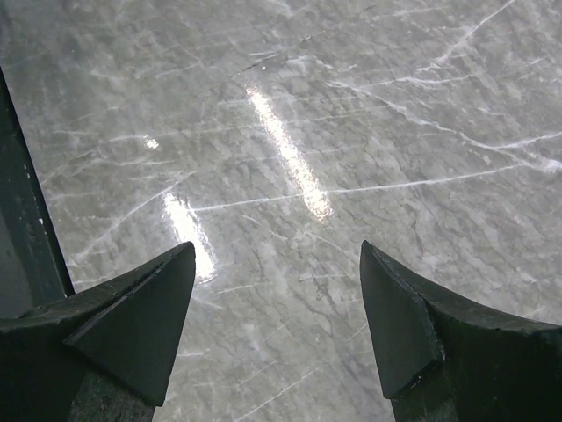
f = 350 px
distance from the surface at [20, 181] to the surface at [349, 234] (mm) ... 329
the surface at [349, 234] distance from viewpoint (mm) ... 304
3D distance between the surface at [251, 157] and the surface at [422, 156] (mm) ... 159
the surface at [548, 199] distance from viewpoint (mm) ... 296
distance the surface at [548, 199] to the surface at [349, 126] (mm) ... 184
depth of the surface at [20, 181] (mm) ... 343
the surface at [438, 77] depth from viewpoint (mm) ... 333
